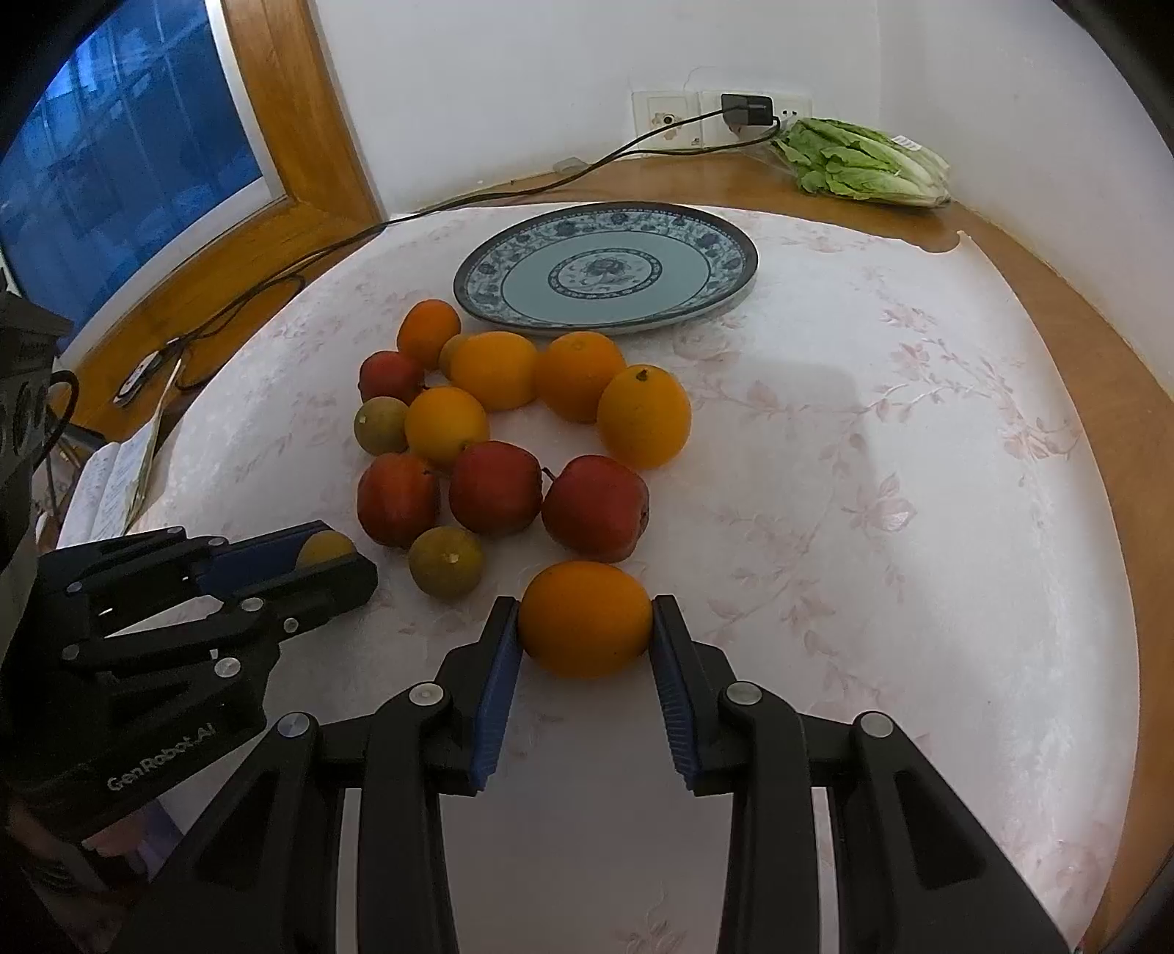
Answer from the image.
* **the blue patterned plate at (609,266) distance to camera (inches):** 10
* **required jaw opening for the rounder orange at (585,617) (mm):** 33
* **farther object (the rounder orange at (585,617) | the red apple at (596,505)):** red apple
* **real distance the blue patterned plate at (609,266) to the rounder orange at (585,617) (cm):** 22
